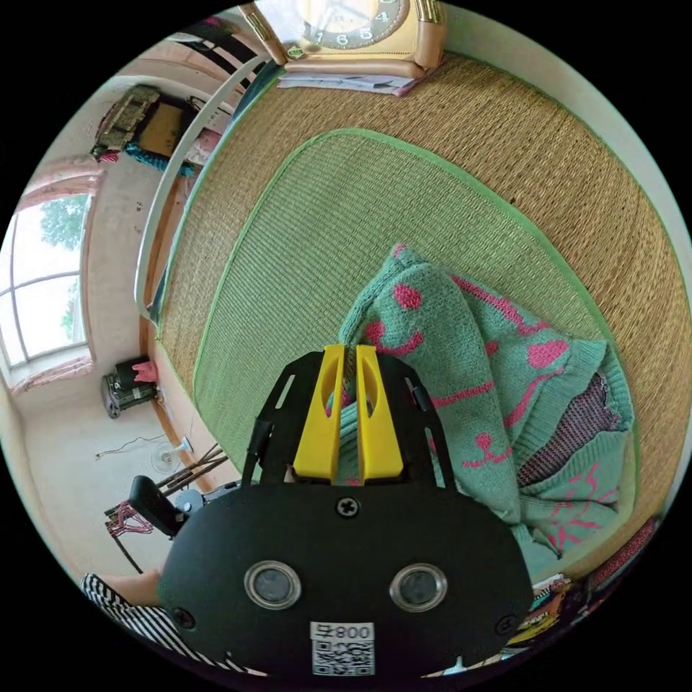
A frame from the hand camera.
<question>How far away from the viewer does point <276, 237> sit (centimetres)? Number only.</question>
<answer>21.7</answer>
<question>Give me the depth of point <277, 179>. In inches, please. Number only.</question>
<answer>7.9</answer>
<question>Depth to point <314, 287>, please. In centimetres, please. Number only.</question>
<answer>20.8</answer>
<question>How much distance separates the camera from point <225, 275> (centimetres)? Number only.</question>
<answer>26.9</answer>
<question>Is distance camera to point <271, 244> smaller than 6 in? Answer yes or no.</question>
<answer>no</answer>
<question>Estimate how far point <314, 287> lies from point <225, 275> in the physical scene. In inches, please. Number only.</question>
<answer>6.8</answer>
